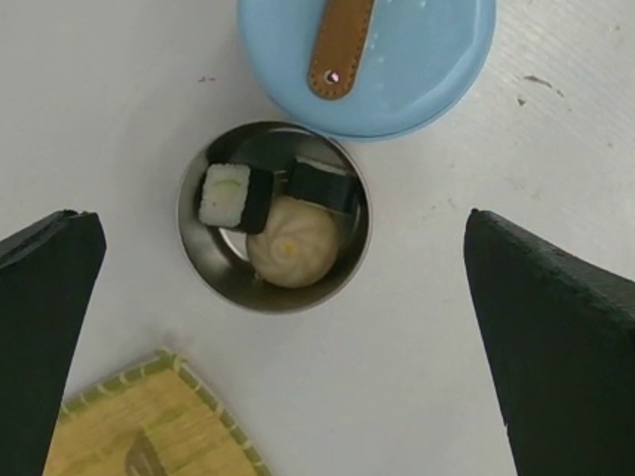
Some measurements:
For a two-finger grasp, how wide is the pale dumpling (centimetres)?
approx. 4.8 centimeters
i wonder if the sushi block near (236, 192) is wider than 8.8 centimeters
no
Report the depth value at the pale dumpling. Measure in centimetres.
approx. 39.4 centimeters
